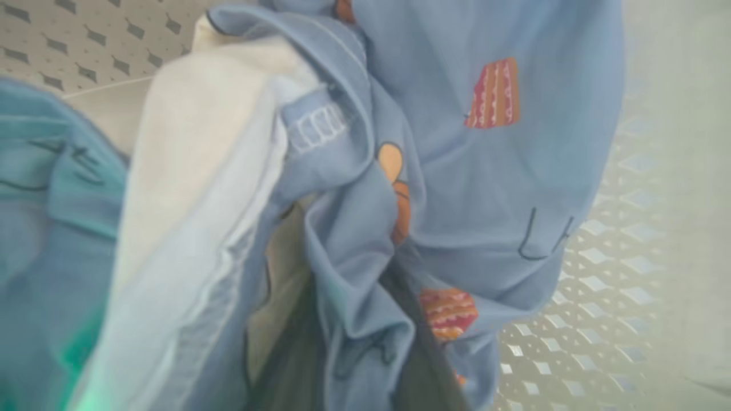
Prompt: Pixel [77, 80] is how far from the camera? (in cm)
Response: Around 10.0 cm

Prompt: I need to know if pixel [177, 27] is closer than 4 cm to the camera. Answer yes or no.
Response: No

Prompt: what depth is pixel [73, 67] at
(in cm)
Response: Around 9.4 cm

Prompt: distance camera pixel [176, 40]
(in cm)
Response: Around 10.2 cm

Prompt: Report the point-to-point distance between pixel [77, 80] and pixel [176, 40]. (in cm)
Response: Around 4.1 cm

